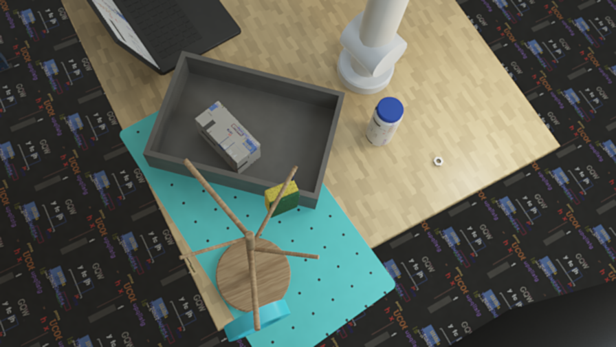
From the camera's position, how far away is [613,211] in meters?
2.16

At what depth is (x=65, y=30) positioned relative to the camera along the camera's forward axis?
2252 mm

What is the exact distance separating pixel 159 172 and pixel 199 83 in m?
0.23

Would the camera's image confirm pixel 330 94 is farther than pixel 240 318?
Yes

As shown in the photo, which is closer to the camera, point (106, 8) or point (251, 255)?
point (251, 255)

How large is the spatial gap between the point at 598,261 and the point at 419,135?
119.1 cm

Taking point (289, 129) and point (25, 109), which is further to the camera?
point (25, 109)

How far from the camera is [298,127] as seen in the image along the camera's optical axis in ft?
4.28

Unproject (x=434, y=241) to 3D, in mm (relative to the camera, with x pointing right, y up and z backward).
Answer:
(466, -249, -2067)

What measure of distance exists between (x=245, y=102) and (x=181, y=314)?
92.4 cm

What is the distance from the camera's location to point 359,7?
1.44 meters

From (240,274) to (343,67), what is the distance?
1.764ft

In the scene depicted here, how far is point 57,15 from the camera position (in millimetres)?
2273

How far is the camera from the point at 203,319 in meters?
1.91

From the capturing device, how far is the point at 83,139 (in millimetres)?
2101

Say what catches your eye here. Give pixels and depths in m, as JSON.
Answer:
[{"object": "box", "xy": [228, 137], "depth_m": 1.203}, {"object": "sponge", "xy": [285, 200], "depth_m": 0.973}, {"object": "jar", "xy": [384, 121], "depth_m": 1.188}]

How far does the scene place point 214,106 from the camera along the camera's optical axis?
1225 mm

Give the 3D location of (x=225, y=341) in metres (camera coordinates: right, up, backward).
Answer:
(-0.277, -0.566, -1.894)
